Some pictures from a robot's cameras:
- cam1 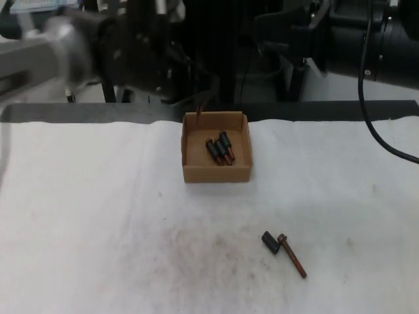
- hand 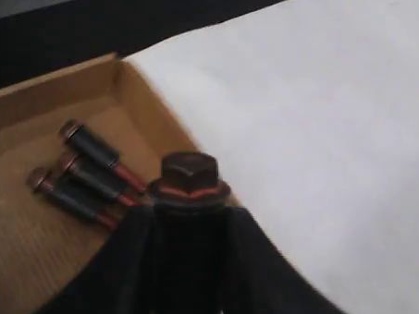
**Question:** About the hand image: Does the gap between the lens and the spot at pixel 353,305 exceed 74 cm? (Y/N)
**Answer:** N.

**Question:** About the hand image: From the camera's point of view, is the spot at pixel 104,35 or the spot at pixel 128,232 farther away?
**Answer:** spot at pixel 104,35

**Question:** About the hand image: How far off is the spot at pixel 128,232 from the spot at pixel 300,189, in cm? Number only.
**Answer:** 30.0

